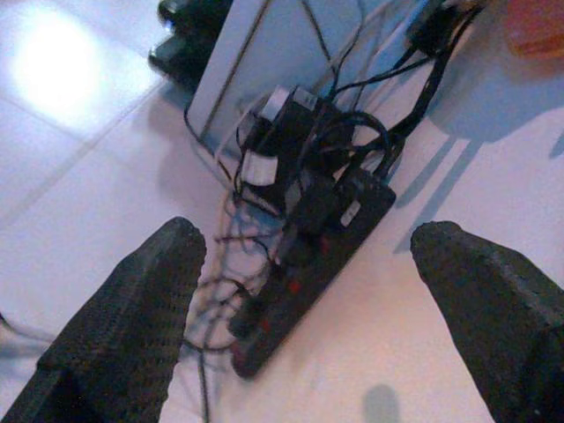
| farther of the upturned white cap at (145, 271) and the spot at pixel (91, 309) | no upturned white cap visible |
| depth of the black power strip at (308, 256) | 35.8 cm |
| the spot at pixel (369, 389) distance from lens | 21.5 cm |
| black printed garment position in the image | not in the image |
